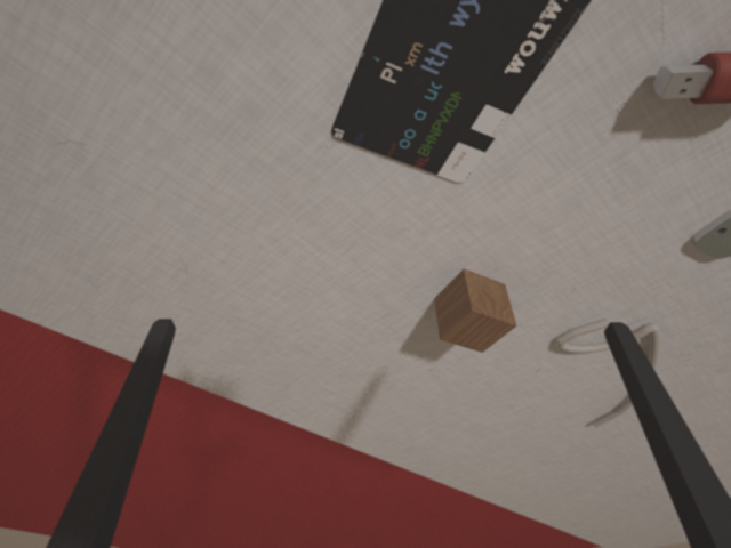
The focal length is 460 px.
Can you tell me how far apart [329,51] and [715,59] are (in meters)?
0.11

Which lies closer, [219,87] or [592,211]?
[219,87]

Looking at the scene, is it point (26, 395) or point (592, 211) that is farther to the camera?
point (26, 395)

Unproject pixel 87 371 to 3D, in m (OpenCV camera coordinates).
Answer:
(-1.067, 0.375, 1.779)

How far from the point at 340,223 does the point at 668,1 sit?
0.13 metres

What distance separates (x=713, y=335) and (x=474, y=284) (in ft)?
0.49

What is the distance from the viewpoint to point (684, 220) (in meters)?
0.19

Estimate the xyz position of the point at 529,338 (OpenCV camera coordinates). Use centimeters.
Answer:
(9.0, 3.5, 25.4)

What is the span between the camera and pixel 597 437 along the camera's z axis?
0.35 metres

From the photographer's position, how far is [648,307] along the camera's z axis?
0.768ft

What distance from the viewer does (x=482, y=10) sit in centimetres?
13.1

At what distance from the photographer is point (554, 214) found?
188mm

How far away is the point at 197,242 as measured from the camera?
19.9cm

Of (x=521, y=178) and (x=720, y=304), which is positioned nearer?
(x=521, y=178)

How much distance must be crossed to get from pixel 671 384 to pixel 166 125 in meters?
0.32

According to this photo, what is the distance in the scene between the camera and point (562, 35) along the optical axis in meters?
0.14

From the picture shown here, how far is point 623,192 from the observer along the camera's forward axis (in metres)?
0.18
